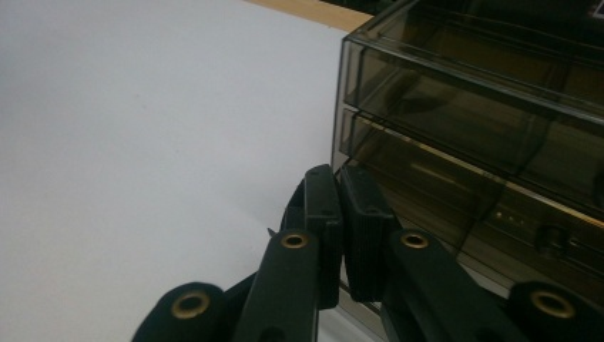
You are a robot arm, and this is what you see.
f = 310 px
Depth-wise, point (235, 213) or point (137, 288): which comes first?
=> point (137, 288)
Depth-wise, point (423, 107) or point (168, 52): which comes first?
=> point (423, 107)
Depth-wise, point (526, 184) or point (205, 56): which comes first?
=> point (526, 184)
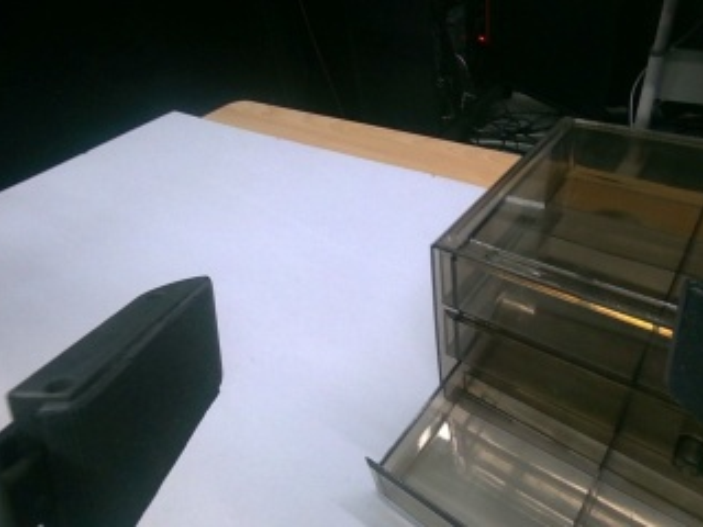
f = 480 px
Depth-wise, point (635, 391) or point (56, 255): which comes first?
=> point (635, 391)
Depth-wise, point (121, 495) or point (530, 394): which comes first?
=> point (121, 495)
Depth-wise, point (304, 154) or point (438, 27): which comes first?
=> point (304, 154)
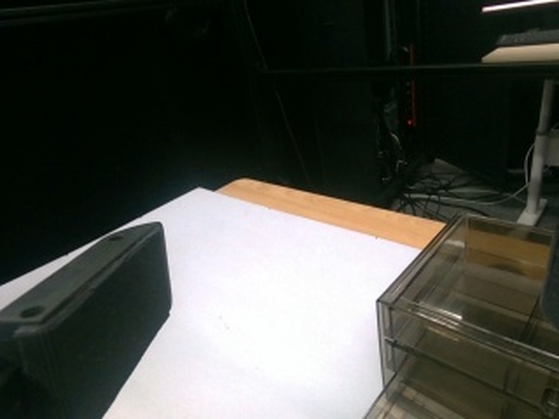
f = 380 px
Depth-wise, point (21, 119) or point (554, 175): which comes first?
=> point (21, 119)
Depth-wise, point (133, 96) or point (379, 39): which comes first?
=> point (133, 96)
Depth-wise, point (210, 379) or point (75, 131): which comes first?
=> point (210, 379)
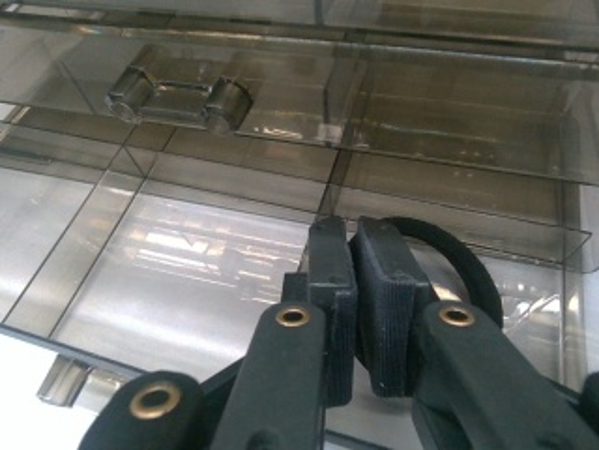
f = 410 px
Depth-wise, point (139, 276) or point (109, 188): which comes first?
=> point (139, 276)
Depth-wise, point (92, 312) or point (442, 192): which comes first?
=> point (92, 312)
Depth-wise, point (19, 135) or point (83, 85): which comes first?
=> point (83, 85)
